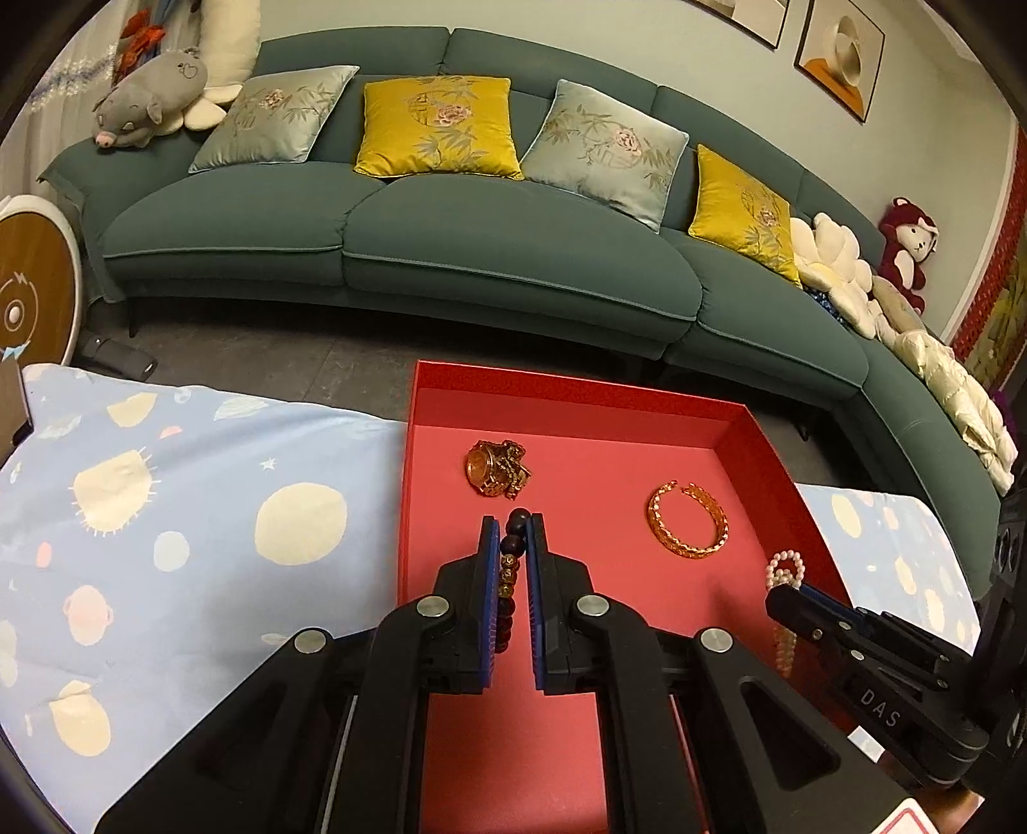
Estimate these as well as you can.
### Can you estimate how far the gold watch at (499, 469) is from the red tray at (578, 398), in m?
0.067 meters

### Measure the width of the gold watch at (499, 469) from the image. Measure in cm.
3.6 centimeters

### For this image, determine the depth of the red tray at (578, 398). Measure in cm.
24.2 centimeters

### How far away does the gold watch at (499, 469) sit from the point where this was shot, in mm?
218 millimeters

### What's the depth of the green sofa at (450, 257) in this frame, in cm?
62.6 centimeters

